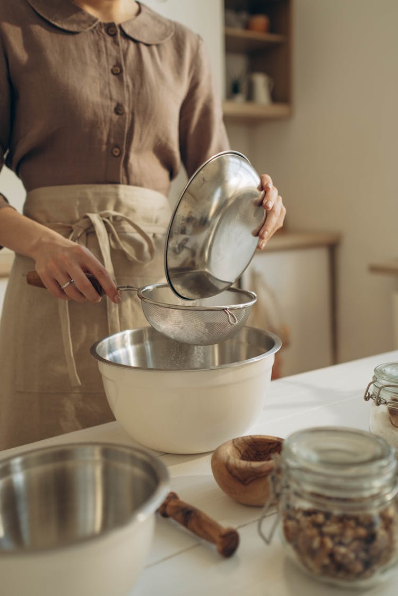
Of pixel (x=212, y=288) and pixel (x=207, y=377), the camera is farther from pixel (x=212, y=288).
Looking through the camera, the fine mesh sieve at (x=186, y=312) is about four feet away.
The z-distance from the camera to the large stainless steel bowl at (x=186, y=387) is four feet.
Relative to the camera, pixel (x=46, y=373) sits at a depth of five feet.
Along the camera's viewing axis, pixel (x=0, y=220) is five feet out.
